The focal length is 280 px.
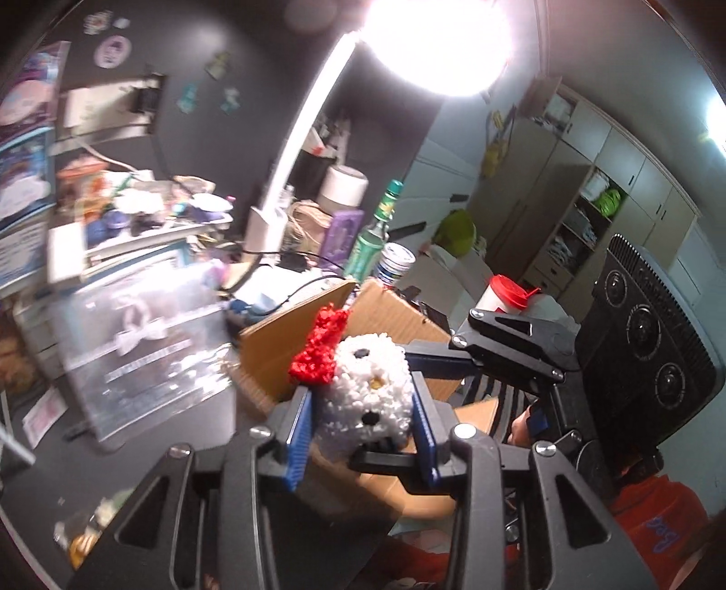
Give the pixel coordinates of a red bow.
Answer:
[322,349]

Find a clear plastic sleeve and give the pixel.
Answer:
(136, 336)

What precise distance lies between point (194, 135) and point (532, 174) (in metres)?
2.61

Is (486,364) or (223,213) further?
(223,213)

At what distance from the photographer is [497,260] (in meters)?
2.46

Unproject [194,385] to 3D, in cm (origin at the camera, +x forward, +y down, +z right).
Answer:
(29.2, 9.9, -20.8)

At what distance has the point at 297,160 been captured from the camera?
524 mm

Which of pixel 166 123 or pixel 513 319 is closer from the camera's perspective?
pixel 513 319

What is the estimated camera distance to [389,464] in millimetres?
89

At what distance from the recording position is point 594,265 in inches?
77.95

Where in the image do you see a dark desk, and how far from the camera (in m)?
[150, 454], 0.210 m

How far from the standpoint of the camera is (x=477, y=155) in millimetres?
1614

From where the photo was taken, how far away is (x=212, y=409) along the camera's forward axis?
291 mm

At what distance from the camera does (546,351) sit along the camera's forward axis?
0.442 feet

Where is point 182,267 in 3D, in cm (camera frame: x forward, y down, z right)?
(29.6, -4.9, -22.6)

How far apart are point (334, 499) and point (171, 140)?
1.729ft

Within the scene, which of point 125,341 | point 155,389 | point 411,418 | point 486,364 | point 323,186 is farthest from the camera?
point 323,186

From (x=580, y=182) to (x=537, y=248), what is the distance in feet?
2.62

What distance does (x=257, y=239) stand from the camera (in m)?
0.43

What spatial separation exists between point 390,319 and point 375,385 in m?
0.20

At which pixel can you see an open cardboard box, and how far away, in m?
[390,318], 0.302 m
